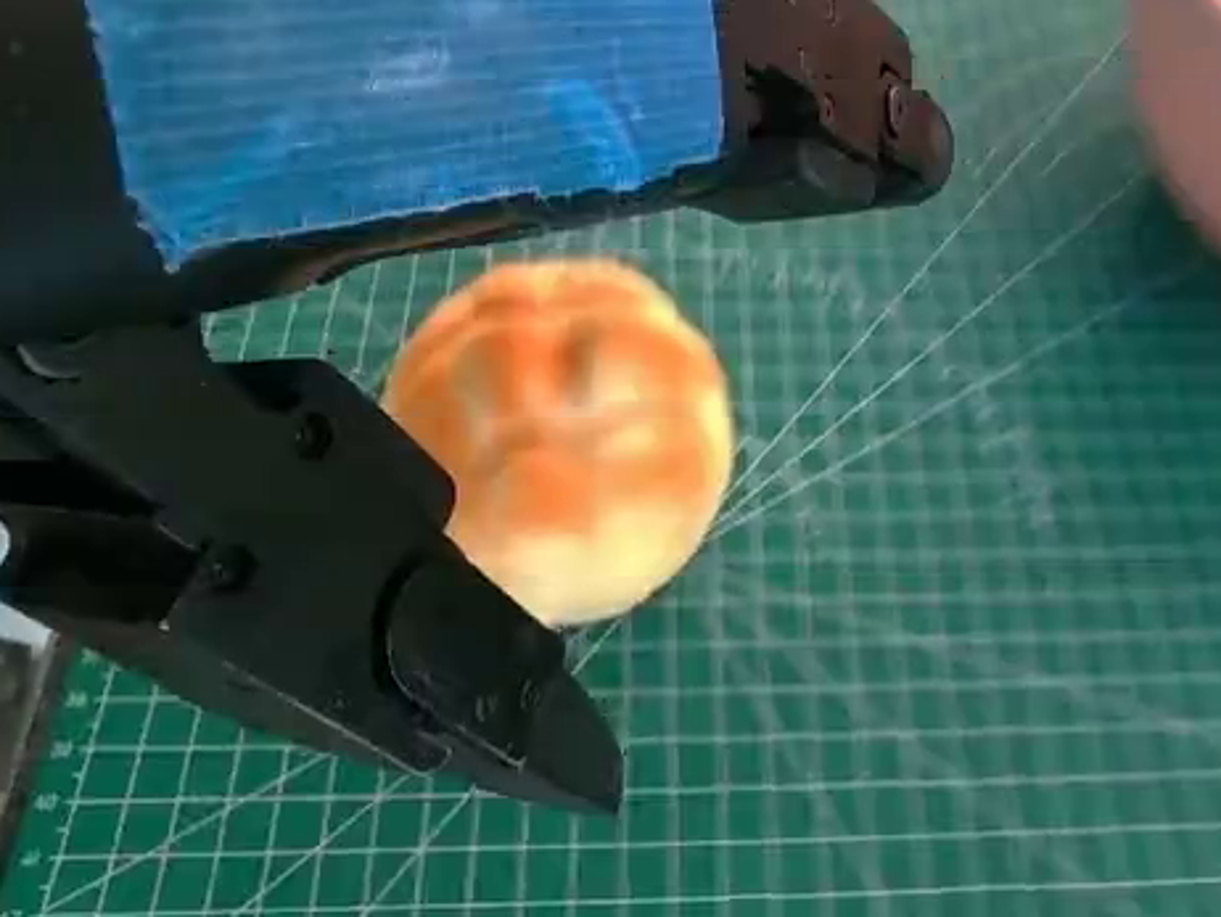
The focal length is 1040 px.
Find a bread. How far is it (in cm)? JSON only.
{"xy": [561, 387], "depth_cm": 19.6}
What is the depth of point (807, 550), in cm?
23.3
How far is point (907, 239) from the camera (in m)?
0.283
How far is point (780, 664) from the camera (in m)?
0.218
